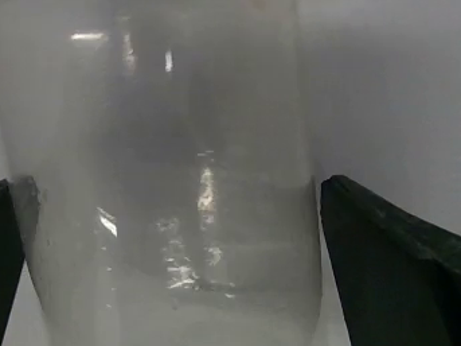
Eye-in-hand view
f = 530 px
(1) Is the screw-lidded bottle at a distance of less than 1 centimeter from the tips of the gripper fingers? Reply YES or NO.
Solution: NO
